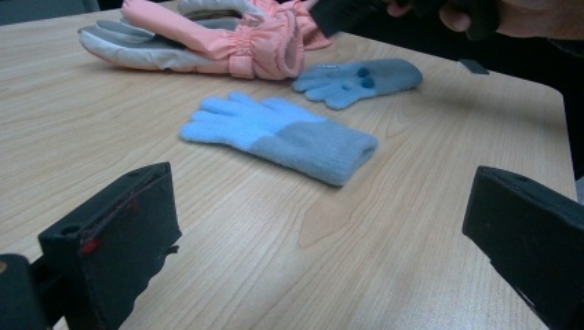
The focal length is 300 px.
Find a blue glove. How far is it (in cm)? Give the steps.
Pixel: (269, 127)
Endpoints: (200, 109), (367, 160)
Apparent size = √((367 − 200)² + (160 − 109)²) = 175 px
Physical size ≈ 13.5 cm
Distance = focal length × physical size ÷ apparent size = 300 × 13.5 ÷ 175 = 23.1 cm
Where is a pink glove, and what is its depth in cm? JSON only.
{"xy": [258, 51], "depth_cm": 26.9}
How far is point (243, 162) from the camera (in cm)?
20.0
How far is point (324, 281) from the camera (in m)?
0.14
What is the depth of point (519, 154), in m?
0.23
